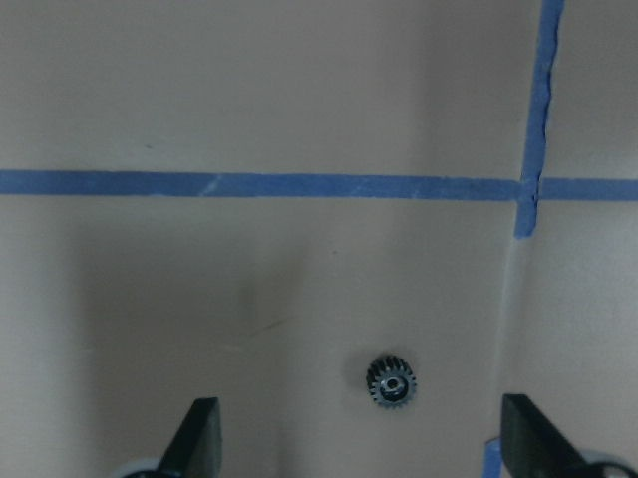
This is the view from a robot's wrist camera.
**How far the fingers are from the small dark toothed bearing gear?**
Something like 5.3 cm.

